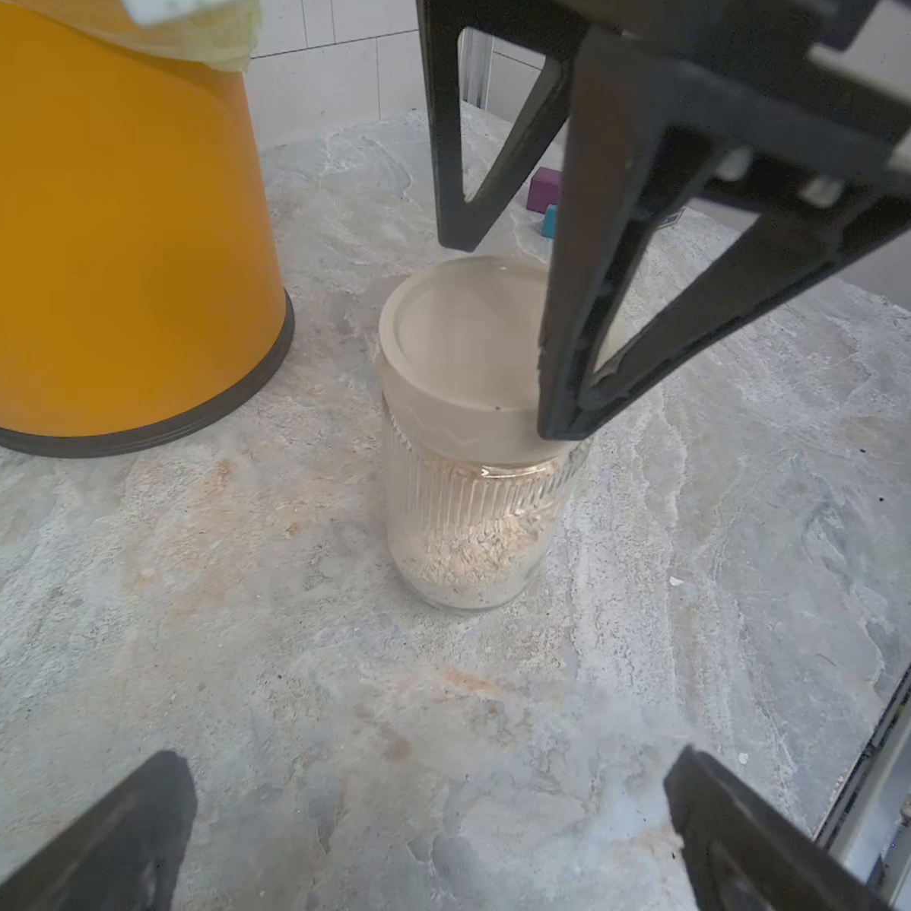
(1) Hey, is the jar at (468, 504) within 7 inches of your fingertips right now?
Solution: yes
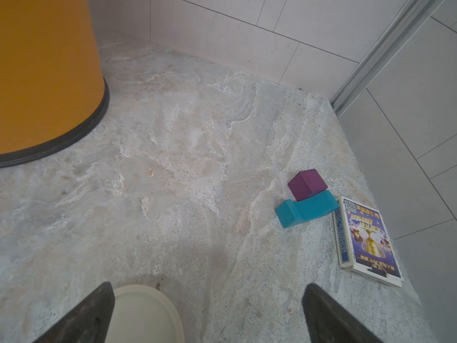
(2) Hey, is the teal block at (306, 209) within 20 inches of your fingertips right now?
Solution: yes
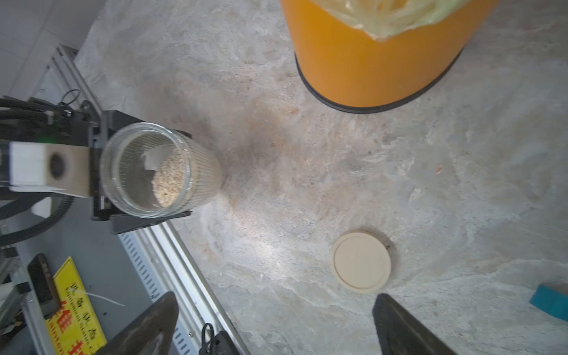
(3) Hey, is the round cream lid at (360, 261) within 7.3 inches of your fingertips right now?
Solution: no
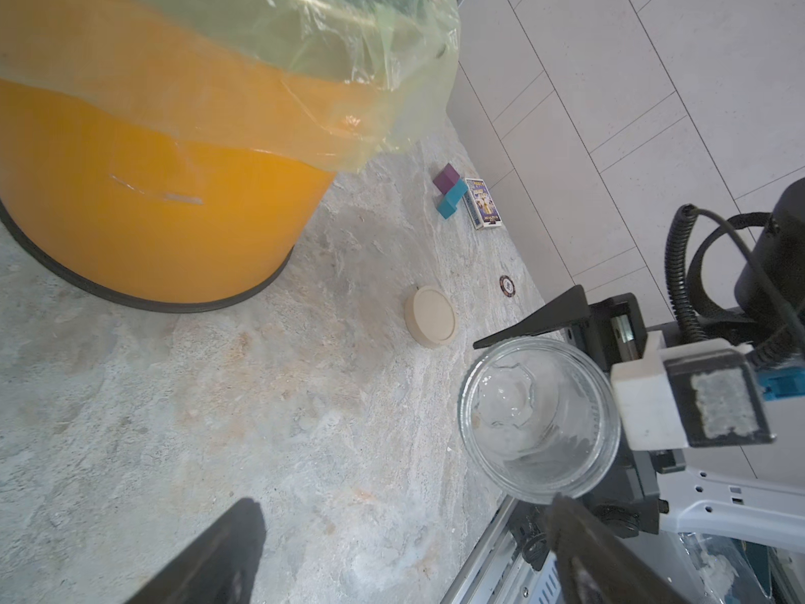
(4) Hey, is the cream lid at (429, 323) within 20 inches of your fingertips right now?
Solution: yes
